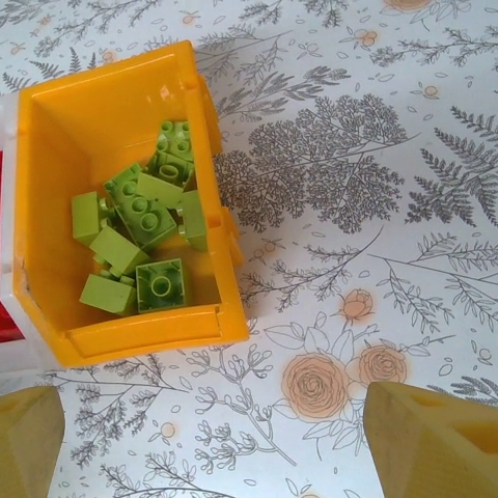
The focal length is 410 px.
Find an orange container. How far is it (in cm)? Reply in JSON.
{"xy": [88, 123], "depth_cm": 29.0}
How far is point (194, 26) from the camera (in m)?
0.351
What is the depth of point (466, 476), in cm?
5.9
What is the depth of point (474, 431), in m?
0.070
